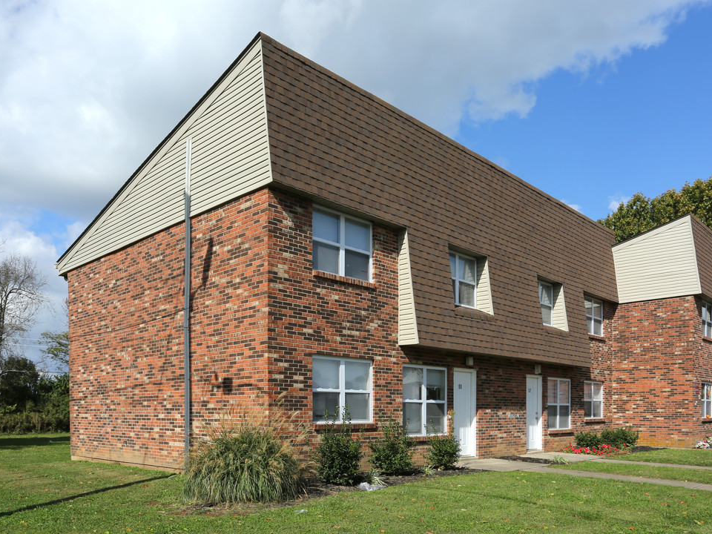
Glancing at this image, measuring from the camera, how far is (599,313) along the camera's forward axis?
2301cm

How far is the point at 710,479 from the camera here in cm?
1289

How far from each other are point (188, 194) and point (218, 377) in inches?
155

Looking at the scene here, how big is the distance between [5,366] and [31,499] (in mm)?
32177

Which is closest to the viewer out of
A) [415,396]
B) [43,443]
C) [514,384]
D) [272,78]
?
[272,78]

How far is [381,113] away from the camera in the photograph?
14216 mm

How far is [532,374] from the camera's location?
1838 centimetres

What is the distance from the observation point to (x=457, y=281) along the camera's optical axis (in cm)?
1583

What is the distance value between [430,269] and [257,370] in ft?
16.4

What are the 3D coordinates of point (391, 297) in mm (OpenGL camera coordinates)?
(783, -665, -13898)

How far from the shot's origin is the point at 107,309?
1670 cm

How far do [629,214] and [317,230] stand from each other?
3382cm

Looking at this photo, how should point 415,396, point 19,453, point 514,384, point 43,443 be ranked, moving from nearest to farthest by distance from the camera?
1. point 415,396
2. point 514,384
3. point 19,453
4. point 43,443

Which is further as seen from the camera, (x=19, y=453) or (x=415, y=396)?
(x=19, y=453)

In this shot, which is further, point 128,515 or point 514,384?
point 514,384

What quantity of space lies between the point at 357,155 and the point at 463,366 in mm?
6024

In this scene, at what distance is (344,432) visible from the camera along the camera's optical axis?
12.0 metres

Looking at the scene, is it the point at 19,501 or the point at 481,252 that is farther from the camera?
the point at 481,252

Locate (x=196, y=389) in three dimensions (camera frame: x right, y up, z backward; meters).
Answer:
(-3.25, -2.51, -12.92)

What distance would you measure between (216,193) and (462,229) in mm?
6231

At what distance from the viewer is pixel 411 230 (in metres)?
14.2

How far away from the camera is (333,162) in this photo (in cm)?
1272

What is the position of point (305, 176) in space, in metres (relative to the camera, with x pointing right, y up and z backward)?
(-0.96, 1.75, -12.12)
